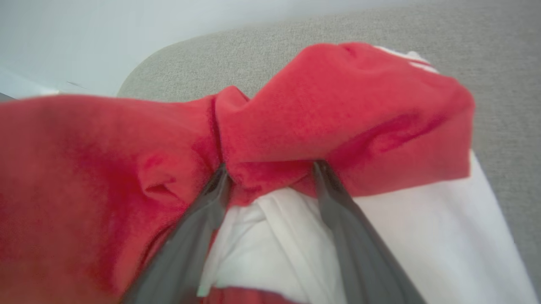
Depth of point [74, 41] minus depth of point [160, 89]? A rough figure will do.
160mm
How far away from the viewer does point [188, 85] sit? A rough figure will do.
203mm
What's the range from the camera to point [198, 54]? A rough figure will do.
221mm
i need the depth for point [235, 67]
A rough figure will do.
193mm
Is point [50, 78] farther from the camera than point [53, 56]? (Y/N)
Y
